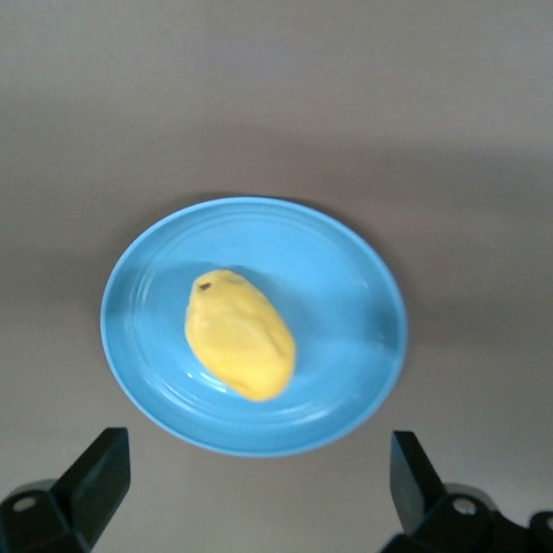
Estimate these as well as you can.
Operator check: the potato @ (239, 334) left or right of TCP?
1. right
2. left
2
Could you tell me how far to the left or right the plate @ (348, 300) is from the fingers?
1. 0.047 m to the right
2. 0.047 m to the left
1
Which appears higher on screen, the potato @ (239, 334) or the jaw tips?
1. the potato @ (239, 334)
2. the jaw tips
1
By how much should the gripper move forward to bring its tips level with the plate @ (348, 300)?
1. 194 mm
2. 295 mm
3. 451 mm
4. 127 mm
4
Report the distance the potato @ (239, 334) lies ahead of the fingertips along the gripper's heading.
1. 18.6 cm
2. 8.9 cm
2
